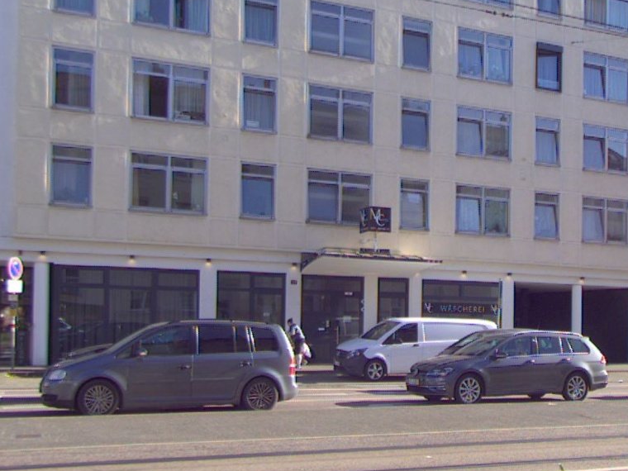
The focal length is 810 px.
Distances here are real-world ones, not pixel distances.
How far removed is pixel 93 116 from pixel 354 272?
9714mm

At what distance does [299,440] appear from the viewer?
997 centimetres

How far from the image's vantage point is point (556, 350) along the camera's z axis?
16.6m

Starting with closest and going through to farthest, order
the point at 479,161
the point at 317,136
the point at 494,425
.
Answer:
the point at 494,425, the point at 317,136, the point at 479,161

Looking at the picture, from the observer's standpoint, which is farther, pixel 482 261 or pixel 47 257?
pixel 482 261

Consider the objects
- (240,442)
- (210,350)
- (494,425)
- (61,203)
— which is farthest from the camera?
(61,203)

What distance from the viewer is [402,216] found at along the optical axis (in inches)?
1156

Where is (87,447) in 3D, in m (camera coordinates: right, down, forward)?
(-2.54, 2.31, 9.42)

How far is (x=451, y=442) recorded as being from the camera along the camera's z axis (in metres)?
9.73

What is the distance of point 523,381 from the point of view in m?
16.5

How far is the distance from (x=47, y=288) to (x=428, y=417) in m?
17.0

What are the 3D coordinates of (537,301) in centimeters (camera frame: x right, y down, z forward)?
(1125, 313, 3976)

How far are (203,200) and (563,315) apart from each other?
19.3 meters

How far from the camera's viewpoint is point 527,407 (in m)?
13.4

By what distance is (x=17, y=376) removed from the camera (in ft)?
72.7

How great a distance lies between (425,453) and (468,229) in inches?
854

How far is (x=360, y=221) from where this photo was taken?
27.3 m

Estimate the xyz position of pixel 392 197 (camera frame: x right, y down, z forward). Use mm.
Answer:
(2872, -1283, 29040)

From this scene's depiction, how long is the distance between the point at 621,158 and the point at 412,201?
9881mm

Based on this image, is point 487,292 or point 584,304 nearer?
point 487,292

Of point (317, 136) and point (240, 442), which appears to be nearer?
point (240, 442)

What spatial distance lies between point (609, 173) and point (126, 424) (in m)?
26.0

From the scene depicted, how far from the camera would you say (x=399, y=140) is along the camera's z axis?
29.5 m
